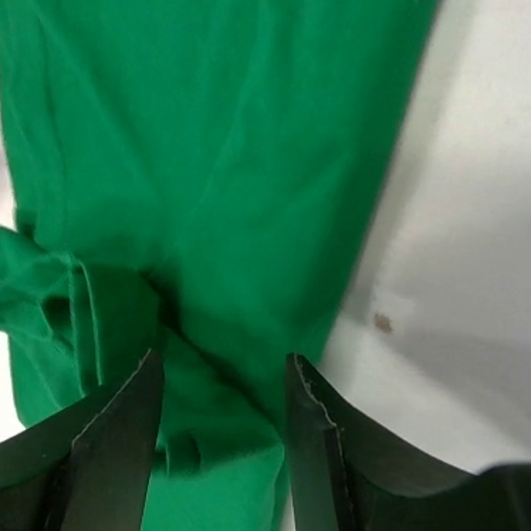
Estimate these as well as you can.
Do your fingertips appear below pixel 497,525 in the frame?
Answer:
No.
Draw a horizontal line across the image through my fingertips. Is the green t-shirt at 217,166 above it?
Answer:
Yes.
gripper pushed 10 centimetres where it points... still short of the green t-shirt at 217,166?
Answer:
No.
